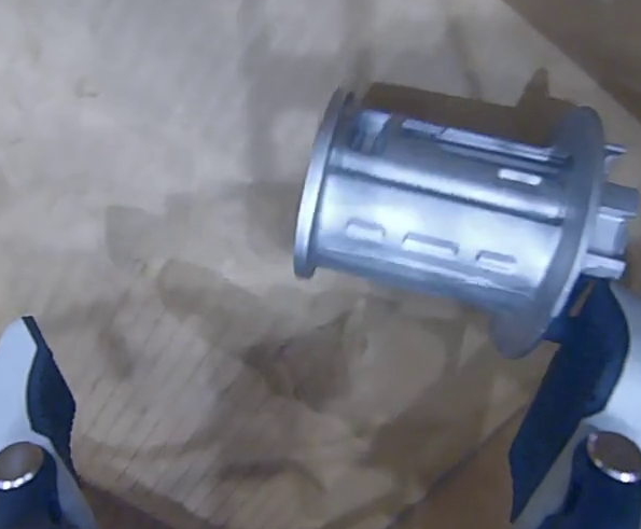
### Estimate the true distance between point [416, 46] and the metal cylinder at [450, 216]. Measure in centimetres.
5.2

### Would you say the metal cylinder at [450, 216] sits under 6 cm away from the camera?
no

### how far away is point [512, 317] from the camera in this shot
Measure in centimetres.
11.6

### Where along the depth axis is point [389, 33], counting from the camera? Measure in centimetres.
13.4

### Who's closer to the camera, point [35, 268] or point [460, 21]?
point [460, 21]

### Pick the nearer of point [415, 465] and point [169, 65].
point [169, 65]

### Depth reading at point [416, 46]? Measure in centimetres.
13.5

